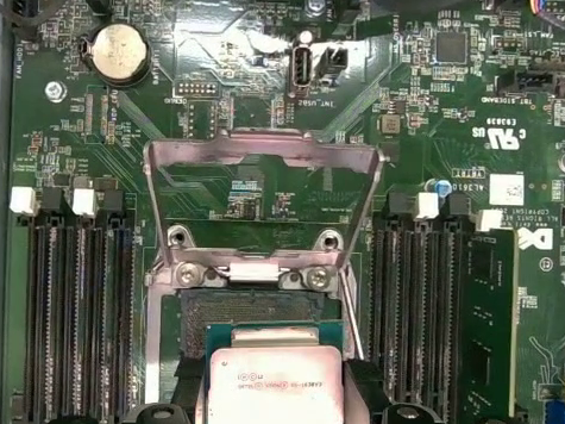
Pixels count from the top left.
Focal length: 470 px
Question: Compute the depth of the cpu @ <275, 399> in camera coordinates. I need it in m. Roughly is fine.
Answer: 0.15

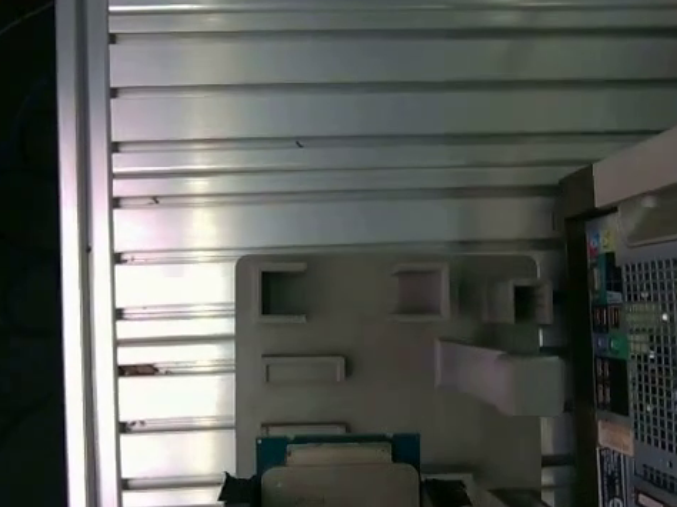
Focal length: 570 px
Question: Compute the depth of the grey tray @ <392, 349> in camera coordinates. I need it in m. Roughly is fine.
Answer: 0.40

